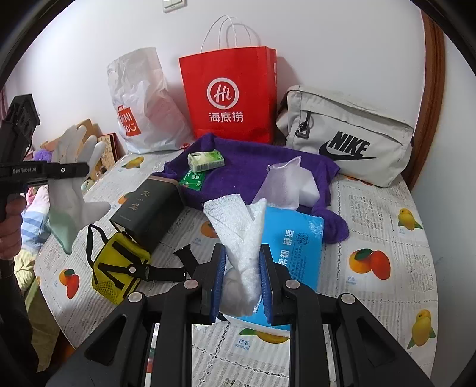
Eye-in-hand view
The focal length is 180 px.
> To place a cup beside the yellow pouch at (119, 268) on the side away from the translucent pouch at (285, 184), should it go right or left of the yellow pouch at (119, 268) in the image?
a. left
b. right
a. left
> To crop this photo so the translucent pouch at (285, 184) stays in but the yellow pouch at (119, 268) is cut off, which side should I trim from, left or right?
a. right
b. left
b. left
> Reading the photo left to right like a line of English text, do you come to the white bag at (142, 113) after or before the photo's centre?
a. after
b. before
b. before
> Pushing the white bag at (142, 113) from its right side in the image, would it travel toward the middle or the edge of the photo?
a. the middle
b. the edge
b. the edge
> Is it untrue that the green tissue packet at (205, 157) is not left of the blue tissue pack?
a. yes
b. no
a. yes
> Suppose the blue tissue pack is pushed on its right side, camera view. Does it slide toward the green tissue packet at (205, 157)?
a. yes
b. no
a. yes
